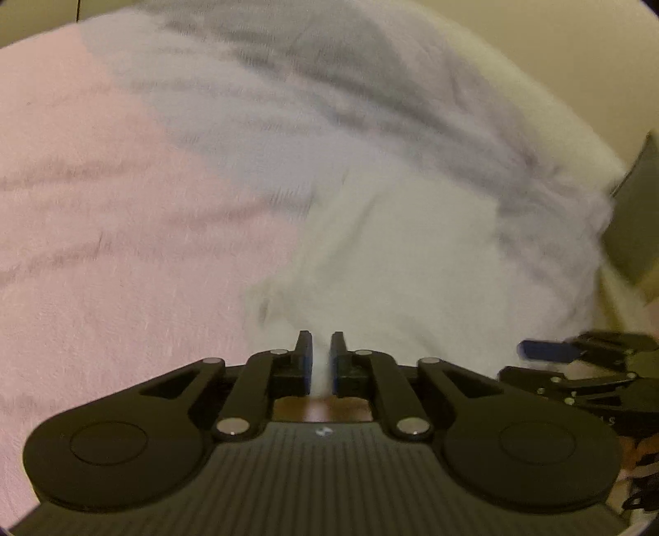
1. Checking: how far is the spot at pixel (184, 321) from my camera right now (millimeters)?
Relative to the camera, the spot at pixel (184, 321) sits at a depth of 169 mm.
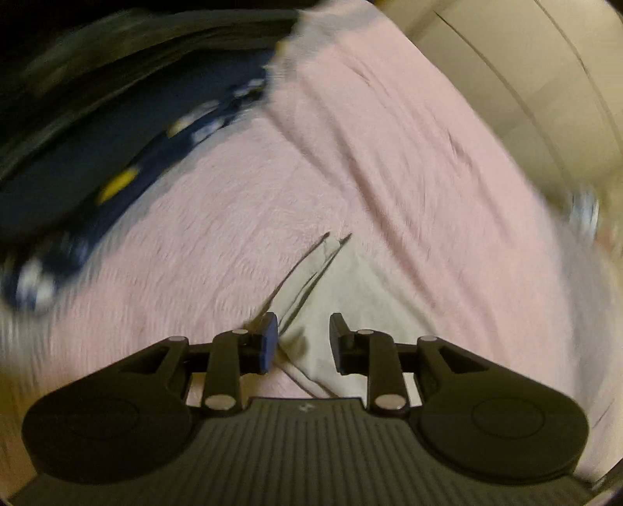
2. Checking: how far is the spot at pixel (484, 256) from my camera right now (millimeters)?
Relative to the camera, the spot at pixel (484, 256) sits at a depth of 412 mm.
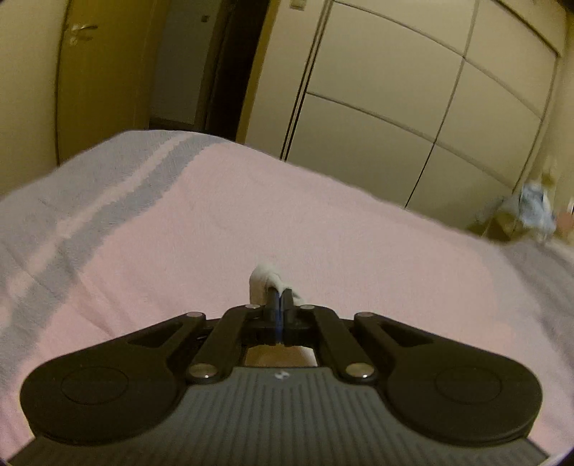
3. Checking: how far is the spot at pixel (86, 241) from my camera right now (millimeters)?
Relative to the camera, the spot at pixel (86, 241) sits at a depth of 299 mm.
